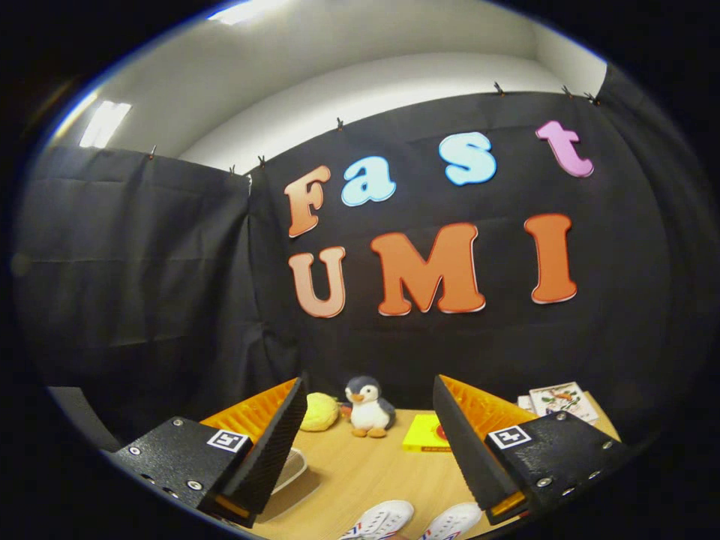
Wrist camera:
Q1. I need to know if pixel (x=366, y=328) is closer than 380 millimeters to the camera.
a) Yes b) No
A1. b)

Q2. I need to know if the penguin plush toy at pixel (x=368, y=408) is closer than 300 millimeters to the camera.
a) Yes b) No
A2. b)

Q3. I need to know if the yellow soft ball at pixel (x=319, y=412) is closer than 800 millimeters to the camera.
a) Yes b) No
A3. a)

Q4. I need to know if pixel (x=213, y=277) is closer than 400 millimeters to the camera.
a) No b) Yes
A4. a)

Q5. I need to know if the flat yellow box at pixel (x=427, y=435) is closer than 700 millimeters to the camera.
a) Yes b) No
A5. a)

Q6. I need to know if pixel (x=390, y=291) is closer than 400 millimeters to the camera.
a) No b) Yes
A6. a)

